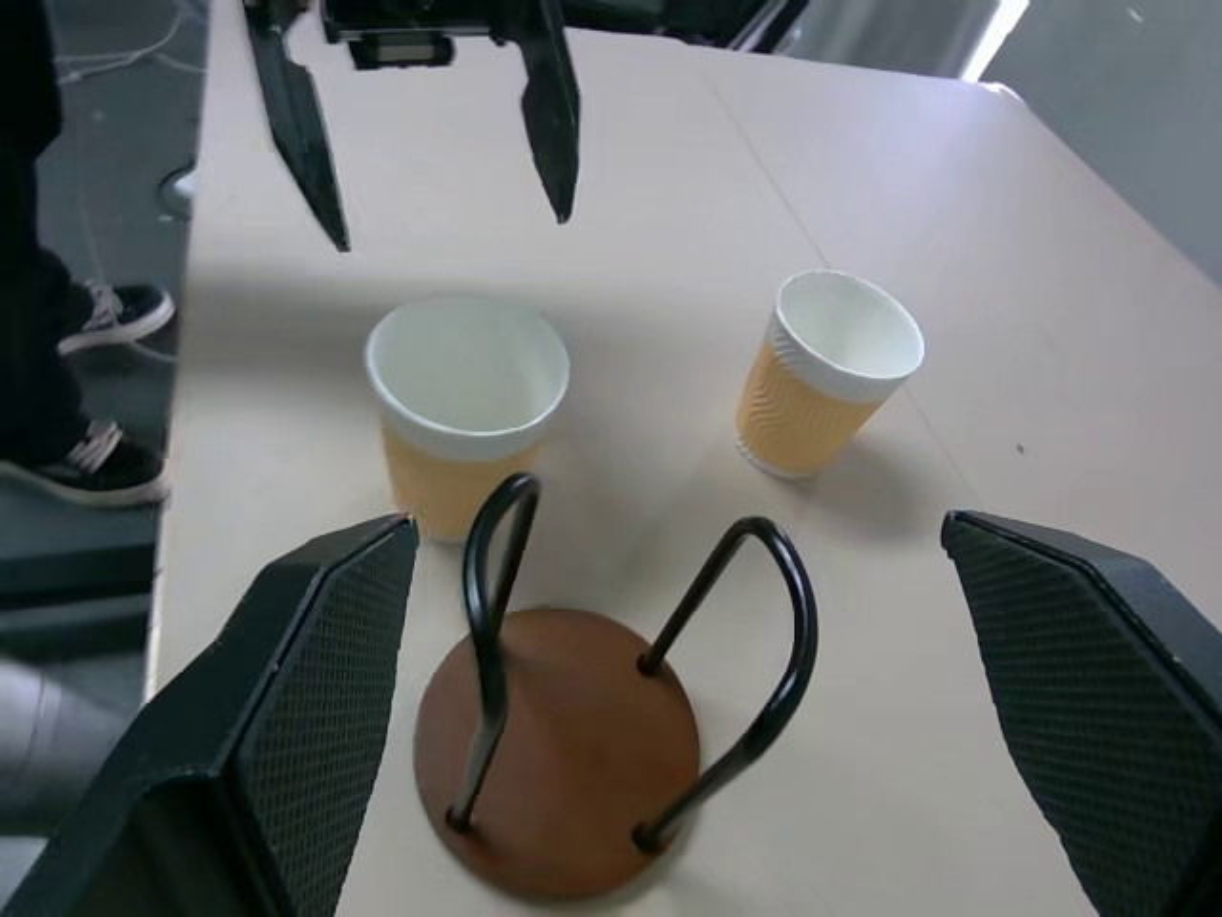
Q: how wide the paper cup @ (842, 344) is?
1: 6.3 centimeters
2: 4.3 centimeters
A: 1
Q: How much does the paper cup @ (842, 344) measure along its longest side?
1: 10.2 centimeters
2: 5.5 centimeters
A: 1
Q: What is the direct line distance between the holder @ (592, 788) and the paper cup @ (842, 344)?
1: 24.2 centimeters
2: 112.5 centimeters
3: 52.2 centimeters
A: 1
